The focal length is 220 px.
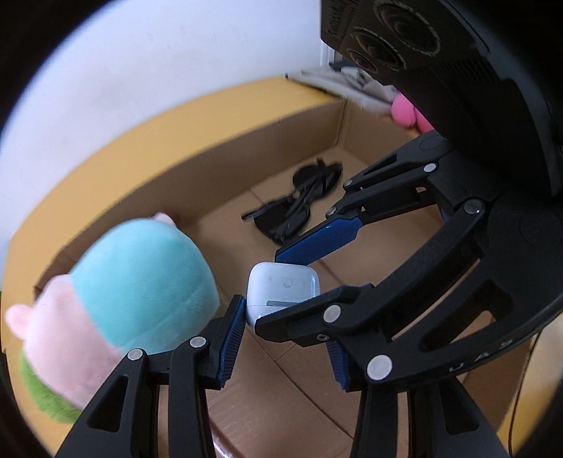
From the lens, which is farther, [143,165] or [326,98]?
[326,98]

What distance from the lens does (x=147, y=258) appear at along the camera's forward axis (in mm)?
108

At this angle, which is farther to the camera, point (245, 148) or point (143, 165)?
point (143, 165)

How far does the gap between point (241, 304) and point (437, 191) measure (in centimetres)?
10.7

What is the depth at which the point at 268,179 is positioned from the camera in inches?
10.52

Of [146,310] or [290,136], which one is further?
[290,136]

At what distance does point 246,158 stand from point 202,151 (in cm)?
5.6

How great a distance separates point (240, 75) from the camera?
0.490 metres

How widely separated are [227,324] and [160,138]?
0.443 meters

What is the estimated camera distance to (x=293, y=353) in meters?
0.169

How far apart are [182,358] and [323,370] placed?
0.448ft

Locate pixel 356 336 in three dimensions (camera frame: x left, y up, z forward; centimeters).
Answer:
(-2.4, -3.2, 6.3)

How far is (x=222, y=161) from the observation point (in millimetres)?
202

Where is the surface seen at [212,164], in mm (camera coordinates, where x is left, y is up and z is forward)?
(70, 75, 195)

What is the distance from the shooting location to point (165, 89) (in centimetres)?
40.3

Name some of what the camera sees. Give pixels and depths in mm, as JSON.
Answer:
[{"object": "pink toy", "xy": [408, 113], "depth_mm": 320}]

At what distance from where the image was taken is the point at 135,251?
0.345ft

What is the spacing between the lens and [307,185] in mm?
237
